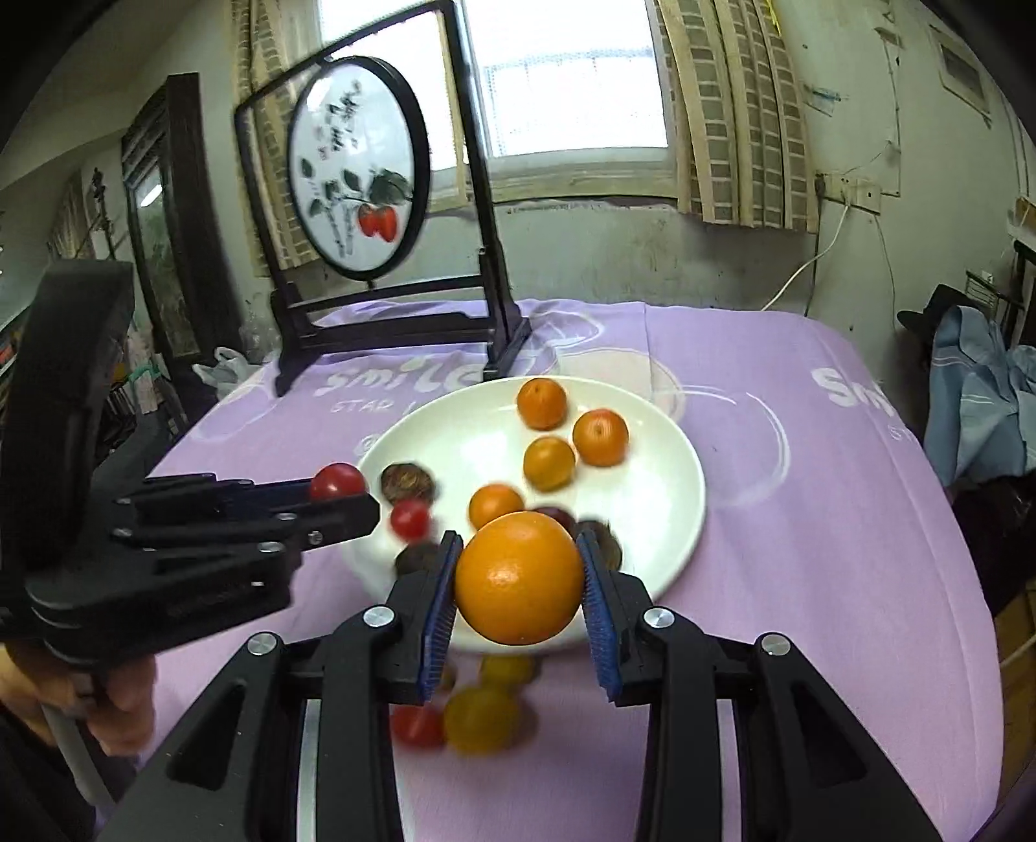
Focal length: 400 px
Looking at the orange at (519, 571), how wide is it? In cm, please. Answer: I'd say 3.3 centimeters.
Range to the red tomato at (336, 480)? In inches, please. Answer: 6.4 inches, roughly.
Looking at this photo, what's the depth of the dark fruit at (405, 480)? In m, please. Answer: 0.288 meters or so.
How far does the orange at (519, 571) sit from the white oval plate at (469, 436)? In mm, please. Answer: Best guess: 266 millimeters.
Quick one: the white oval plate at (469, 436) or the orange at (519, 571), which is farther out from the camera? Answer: The white oval plate is further away.
